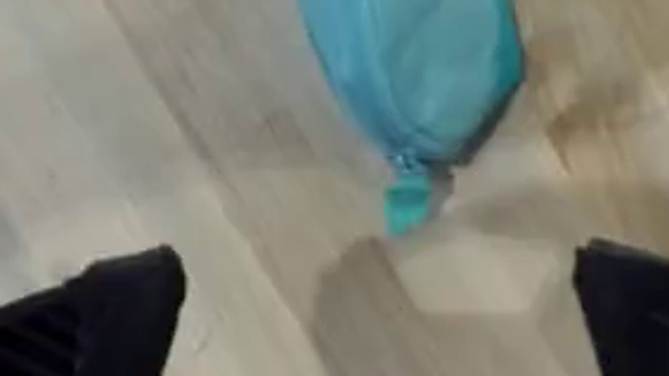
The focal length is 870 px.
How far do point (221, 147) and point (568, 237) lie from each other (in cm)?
15.8

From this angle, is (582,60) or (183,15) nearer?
(582,60)

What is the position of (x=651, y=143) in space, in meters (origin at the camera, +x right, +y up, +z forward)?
(0.133, 0.019, 0.359)

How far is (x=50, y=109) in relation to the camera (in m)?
0.403

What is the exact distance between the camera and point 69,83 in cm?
40.0

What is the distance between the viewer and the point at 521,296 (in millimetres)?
373

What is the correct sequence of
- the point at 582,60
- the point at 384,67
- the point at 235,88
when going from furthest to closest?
the point at 235,88 → the point at 582,60 → the point at 384,67

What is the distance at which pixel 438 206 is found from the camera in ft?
1.233

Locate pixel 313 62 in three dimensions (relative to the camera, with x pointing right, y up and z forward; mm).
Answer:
(-9, 55, 381)

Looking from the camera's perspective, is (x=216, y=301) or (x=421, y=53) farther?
(x=216, y=301)

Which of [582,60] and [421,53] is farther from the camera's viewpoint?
[582,60]

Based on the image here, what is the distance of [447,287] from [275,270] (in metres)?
0.078

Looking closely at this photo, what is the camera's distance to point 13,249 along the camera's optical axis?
411 mm

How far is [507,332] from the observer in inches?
14.76

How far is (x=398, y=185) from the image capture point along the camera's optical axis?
1.111 feet

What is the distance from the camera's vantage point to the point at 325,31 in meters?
0.301

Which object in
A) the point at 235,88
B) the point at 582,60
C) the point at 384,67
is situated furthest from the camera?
the point at 235,88

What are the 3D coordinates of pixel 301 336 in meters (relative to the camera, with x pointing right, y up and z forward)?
(-0.015, -0.068, 0.391)

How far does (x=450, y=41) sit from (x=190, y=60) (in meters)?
0.135

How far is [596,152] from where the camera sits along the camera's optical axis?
0.363 m

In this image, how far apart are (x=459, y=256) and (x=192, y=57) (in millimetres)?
148

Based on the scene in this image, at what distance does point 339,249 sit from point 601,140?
12.3 centimetres

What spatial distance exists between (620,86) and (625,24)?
0.025 m
